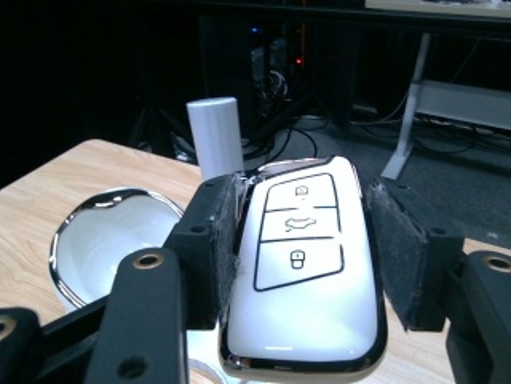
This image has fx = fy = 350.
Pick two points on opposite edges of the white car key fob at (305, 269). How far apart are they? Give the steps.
True span ≈ 3.5 cm
Edge pixels: (238, 269), (372, 269)
Apparent span = 372 − 238 = 134 px
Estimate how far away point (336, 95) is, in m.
1.727
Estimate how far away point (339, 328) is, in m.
0.079
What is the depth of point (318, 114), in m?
2.090
